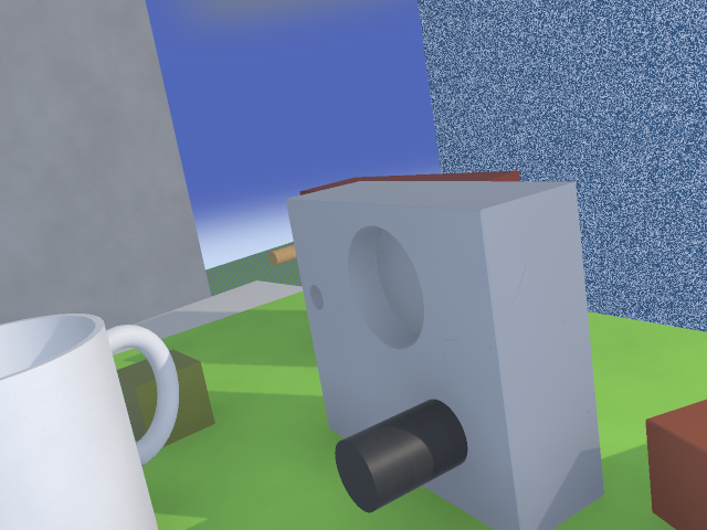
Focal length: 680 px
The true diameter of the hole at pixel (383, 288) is 4.9 cm.
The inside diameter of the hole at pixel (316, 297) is 1.2 cm.
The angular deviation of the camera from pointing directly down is 77°.
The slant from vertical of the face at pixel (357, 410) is 0°.
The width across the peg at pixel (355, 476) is 2.6 cm.
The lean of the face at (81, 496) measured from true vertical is 0°.
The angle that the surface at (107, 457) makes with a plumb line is 0°.
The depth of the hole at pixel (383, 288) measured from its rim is 1.5 cm.
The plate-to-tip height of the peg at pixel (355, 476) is 4.0 cm.
